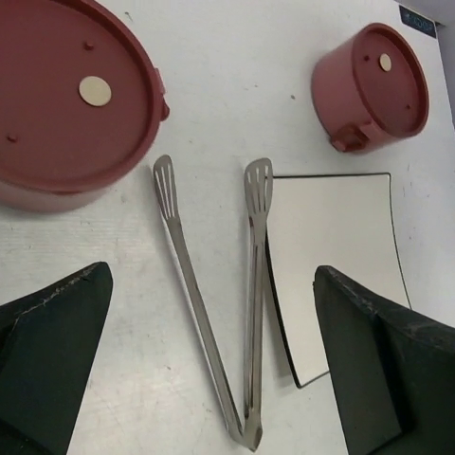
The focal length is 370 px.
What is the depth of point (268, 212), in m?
0.363
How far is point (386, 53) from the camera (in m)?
0.464
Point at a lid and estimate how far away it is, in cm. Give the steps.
Location: (388, 73)
Edge pixels: (371, 24), (409, 135)
Size in the image = √((409 − 371)² + (135 − 24)²) = 117 px
Physical size ≈ 14.1 cm
Depth = focal length × physical size ÷ size in the image = 370 × 14.1 ÷ 117 = 44.6 cm
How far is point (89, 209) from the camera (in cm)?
30.7
